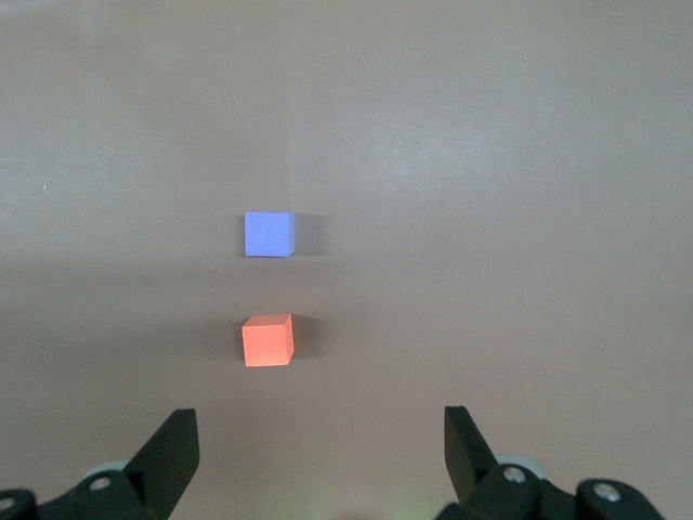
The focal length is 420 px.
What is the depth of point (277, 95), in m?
0.60
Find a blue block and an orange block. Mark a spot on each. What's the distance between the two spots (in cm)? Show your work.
Blue block: at (267, 230), depth ≈ 57.0 cm
Orange block: at (267, 335), depth ≈ 60.3 cm
Offset across the image ≈ 14.9 cm
Depth offset = 60.3 − 57.0 = 3.3 cm
Total distance = √(offset across the image² + depth offset²) = √(14.9² + 3.3²) = 15.3 cm
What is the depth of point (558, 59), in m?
0.59
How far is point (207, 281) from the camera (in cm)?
64.7
